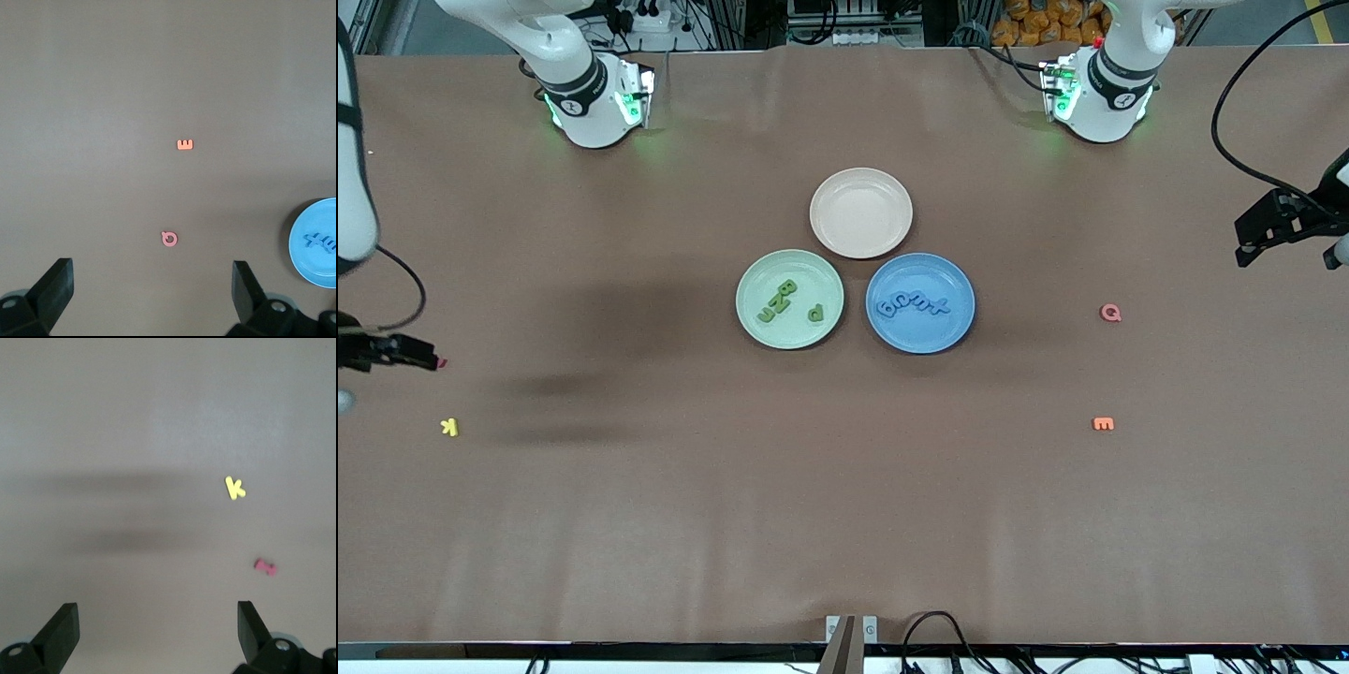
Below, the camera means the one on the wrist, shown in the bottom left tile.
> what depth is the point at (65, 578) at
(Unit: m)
0.433 m
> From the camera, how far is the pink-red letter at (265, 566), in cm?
41.2 cm
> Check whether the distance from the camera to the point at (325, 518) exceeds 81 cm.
No
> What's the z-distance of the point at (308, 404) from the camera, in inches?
14.8 in
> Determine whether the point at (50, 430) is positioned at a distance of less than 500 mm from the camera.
Yes
